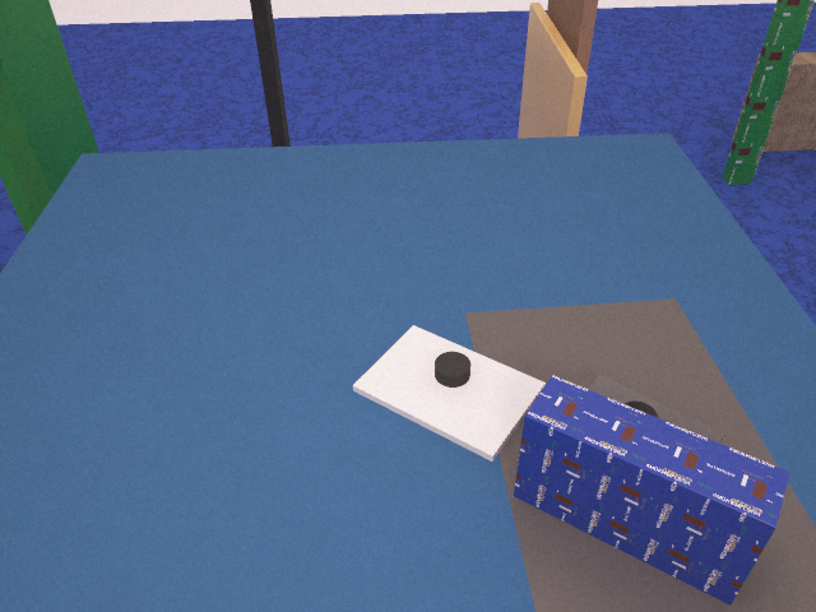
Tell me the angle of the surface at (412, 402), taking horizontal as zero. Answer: Approximately 0 degrees.
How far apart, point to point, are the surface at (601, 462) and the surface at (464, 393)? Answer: Approximately 9 in.
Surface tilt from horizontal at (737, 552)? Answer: Approximately 90 degrees.
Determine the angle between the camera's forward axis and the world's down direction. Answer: Approximately 50 degrees.
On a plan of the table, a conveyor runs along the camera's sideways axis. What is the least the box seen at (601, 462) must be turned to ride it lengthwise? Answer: Approximately 33 degrees.
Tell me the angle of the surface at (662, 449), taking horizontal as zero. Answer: Approximately 0 degrees.
